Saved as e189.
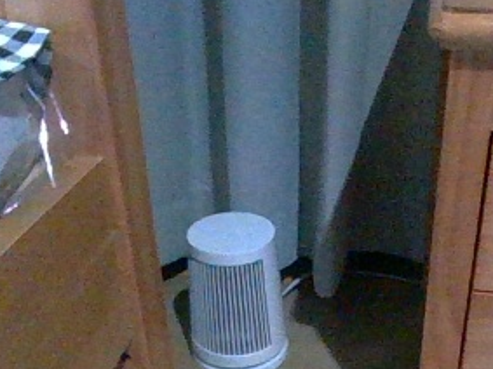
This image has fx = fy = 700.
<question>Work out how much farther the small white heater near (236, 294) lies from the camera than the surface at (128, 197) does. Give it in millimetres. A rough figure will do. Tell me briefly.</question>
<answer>I'd say 299 millimetres.</answer>
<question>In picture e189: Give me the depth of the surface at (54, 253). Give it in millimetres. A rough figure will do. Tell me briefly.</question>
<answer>I'd estimate 454 millimetres.</answer>
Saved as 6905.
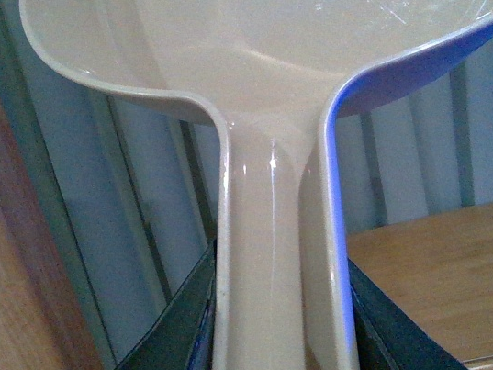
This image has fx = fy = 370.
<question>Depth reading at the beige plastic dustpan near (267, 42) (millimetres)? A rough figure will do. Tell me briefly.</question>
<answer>Around 174 millimetres.</answer>
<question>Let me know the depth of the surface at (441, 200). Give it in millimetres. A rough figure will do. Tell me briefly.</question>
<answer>I'd estimate 788 millimetres.</answer>
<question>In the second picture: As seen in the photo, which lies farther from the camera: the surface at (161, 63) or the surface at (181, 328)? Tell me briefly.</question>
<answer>The surface at (161, 63), I'd say.</answer>
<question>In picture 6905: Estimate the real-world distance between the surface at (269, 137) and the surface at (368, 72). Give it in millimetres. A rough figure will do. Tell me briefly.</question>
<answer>Best guess: 32 millimetres.</answer>
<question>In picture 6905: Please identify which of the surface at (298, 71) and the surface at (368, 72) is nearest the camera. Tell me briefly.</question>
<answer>The surface at (368, 72) is nearer.</answer>
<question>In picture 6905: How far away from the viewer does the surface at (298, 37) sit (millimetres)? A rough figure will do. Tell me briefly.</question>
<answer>Its depth is about 171 millimetres.</answer>
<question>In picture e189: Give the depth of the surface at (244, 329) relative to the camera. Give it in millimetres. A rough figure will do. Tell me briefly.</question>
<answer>I'd estimate 868 millimetres.</answer>
